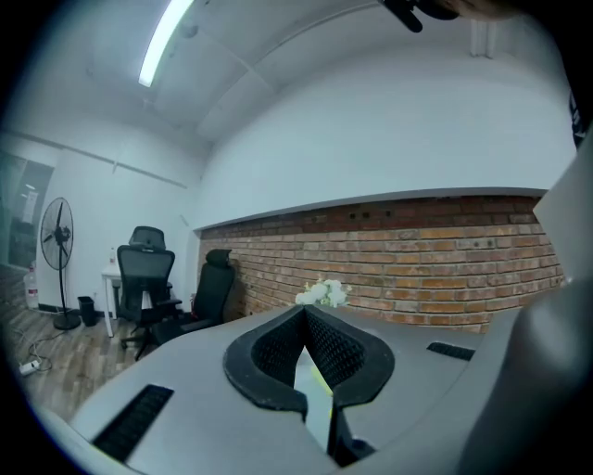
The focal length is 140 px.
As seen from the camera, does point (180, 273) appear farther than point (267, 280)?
Yes

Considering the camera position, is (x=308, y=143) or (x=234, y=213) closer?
(x=308, y=143)

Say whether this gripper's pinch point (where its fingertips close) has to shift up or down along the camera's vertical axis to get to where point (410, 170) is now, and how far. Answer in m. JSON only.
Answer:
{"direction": "up", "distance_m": 0.350}

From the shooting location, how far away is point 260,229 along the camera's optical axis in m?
1.186

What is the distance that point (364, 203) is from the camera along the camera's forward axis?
743 mm

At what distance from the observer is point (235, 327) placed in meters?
0.074

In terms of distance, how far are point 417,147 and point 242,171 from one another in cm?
140.3

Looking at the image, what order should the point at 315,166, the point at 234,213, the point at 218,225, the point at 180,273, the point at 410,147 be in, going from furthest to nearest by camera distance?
1. the point at 180,273
2. the point at 218,225
3. the point at 234,213
4. the point at 315,166
5. the point at 410,147

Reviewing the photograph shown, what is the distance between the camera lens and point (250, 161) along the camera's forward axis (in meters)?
1.222

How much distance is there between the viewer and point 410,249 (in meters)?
0.584

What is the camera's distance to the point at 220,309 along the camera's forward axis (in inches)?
38.26

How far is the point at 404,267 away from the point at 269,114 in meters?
1.853

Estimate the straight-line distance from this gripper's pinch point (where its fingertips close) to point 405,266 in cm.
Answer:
68.8

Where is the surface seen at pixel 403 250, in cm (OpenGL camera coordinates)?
(49.7, -7.1, -60.0)

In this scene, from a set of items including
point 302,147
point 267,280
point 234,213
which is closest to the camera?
point 302,147

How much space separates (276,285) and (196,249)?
1.834 meters

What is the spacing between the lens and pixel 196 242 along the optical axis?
2.001 meters

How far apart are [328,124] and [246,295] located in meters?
1.494

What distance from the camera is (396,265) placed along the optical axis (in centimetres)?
60.8

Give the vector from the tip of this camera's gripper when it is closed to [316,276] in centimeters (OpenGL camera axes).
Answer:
(8.0, -19.9, -72.6)

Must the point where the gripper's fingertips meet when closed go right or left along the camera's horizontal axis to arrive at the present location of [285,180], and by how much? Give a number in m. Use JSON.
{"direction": "left", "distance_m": 0.117}

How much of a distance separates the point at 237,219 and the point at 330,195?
34.47 inches

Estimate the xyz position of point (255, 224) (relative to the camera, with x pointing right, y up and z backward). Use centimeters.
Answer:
(-42.4, 9.7, -123.9)

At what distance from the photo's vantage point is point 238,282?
1.254 metres

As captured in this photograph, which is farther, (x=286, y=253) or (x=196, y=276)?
(x=196, y=276)

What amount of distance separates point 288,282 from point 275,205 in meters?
0.532

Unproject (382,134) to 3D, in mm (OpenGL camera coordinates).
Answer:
(429, 544, -595)
